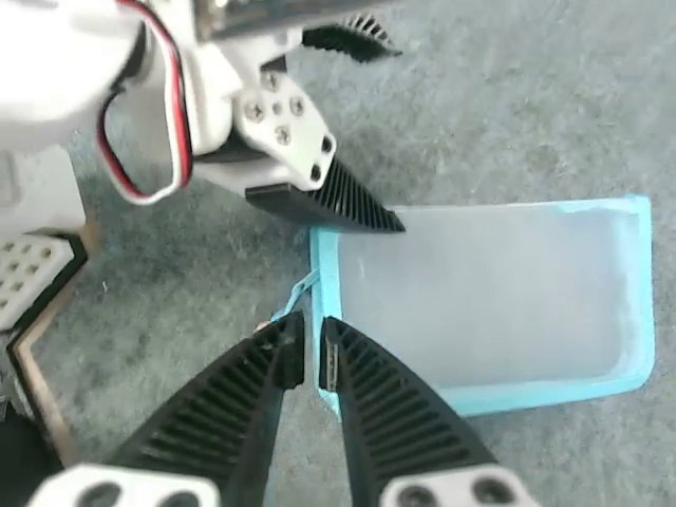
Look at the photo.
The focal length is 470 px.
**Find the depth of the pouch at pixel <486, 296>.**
Roughly 29.8 centimetres

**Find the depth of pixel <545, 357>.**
Roughly 30.1 centimetres

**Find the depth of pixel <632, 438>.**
Roughly 31.6 centimetres

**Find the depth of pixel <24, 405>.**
Roughly 24.1 centimetres

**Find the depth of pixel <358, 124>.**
Roughly 29.4 centimetres

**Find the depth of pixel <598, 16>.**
Roughly 34.5 centimetres

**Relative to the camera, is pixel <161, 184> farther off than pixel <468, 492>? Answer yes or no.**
Yes

